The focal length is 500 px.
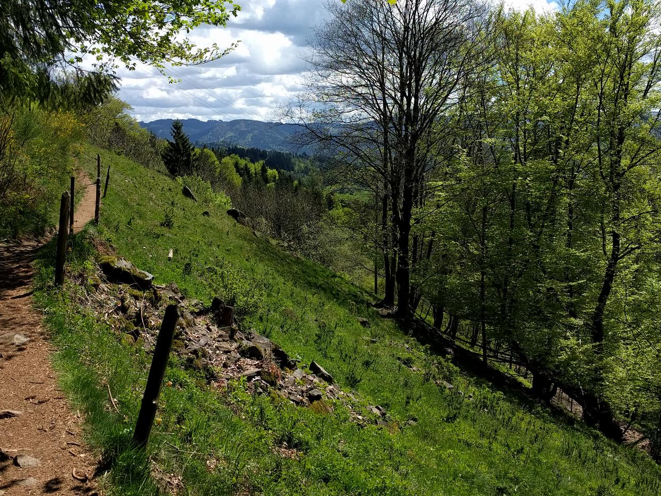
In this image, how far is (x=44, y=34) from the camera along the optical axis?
9197mm

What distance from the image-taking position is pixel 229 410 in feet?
25.5

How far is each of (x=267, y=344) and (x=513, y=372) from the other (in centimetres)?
1914

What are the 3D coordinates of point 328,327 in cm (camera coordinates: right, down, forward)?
(-8, 249, 1582)

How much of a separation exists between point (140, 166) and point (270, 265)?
519 inches

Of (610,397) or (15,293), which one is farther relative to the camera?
(610,397)

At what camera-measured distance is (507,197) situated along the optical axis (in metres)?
21.7

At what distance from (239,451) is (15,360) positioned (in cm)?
363

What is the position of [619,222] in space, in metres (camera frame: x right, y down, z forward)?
(10.44, -0.94, 18.47)

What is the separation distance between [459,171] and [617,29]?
26.2ft

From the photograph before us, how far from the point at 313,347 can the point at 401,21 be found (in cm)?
1486

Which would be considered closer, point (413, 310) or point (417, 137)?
point (417, 137)

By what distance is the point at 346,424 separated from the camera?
9.42 meters

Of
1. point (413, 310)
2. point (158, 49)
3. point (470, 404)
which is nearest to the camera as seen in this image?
point (158, 49)

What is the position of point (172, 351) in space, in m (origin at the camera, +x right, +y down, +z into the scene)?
(-2.79, 1.80, 8.74)

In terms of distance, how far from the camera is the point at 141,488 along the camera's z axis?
485cm

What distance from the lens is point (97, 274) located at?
34.7 ft

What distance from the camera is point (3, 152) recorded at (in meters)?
14.8

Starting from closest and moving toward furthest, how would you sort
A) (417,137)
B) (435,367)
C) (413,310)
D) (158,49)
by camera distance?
(158,49)
(435,367)
(417,137)
(413,310)

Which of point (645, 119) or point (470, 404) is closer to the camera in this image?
point (470, 404)

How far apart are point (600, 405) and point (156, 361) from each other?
63.0 feet

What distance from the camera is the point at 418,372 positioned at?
15.9 meters

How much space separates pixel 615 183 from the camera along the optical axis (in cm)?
1852
